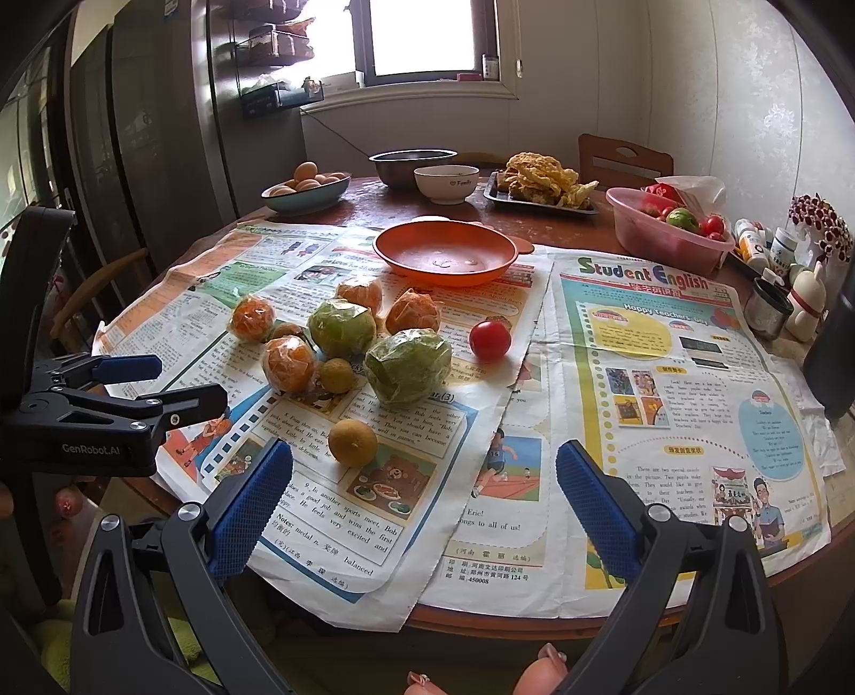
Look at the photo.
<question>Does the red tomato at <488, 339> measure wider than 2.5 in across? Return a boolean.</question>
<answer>false</answer>
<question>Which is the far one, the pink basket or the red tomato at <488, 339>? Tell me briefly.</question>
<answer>Probably the pink basket.</answer>
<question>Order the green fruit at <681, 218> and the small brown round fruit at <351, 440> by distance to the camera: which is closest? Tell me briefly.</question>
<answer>the small brown round fruit</answer>
